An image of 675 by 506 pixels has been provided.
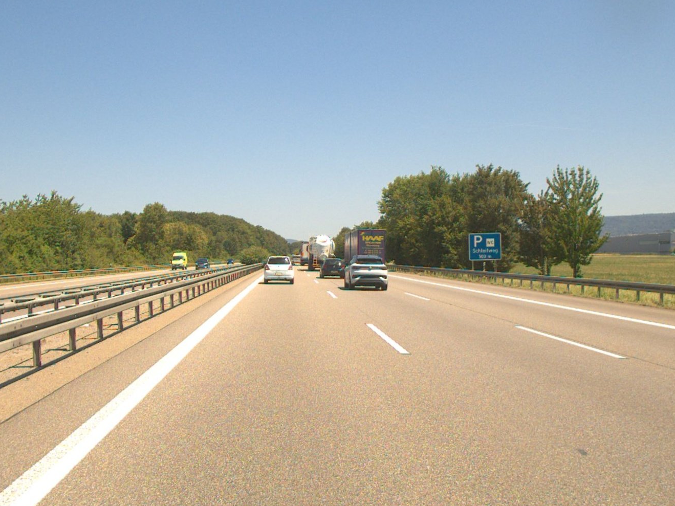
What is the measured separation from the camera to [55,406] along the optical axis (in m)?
8.29

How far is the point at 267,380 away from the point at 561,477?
5006mm

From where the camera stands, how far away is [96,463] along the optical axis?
6.03 metres

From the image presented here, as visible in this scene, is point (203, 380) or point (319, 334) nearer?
point (203, 380)

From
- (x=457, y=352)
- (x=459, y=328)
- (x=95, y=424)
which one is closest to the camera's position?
(x=95, y=424)

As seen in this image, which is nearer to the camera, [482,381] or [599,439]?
[599,439]

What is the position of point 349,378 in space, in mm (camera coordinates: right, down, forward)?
(148, 1515, 10503)

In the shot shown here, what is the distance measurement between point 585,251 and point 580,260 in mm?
681

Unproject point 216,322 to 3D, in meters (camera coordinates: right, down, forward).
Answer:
(-2.80, 1.54, 19.07)

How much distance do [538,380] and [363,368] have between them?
2346 millimetres

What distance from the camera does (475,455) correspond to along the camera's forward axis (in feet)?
21.4

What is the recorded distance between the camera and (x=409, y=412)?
8.30m

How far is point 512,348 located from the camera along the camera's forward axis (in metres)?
14.5

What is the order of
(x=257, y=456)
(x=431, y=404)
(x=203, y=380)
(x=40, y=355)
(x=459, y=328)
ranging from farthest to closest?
(x=459, y=328) > (x=40, y=355) > (x=203, y=380) > (x=431, y=404) > (x=257, y=456)

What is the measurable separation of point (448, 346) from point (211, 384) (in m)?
5.90

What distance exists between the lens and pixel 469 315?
22.3 meters

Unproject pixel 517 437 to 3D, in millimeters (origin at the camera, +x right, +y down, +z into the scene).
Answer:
(1550, 1519, 7230)

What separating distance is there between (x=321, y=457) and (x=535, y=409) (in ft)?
10.4

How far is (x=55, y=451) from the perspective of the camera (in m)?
6.45

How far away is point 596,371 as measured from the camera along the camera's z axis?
11663 mm

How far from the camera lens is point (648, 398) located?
9511mm

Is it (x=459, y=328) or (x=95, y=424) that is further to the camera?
(x=459, y=328)

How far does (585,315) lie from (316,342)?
439 inches
